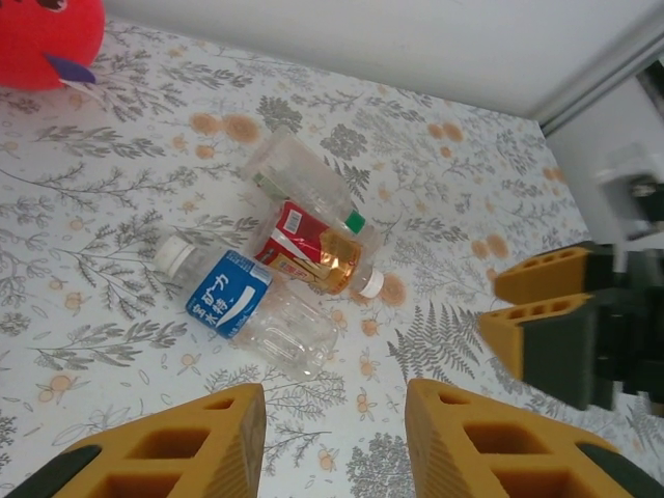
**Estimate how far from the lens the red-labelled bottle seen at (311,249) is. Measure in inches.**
14.7 inches

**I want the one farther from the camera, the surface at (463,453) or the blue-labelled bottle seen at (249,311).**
the blue-labelled bottle seen at (249,311)

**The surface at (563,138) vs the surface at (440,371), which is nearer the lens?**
the surface at (440,371)

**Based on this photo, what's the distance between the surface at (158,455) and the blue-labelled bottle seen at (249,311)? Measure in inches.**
9.9 inches

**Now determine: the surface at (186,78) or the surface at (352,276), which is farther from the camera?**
the surface at (186,78)

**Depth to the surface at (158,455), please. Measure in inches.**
2.8 inches

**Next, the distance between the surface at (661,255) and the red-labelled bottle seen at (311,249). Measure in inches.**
9.8 inches

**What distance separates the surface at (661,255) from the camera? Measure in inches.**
9.3 inches

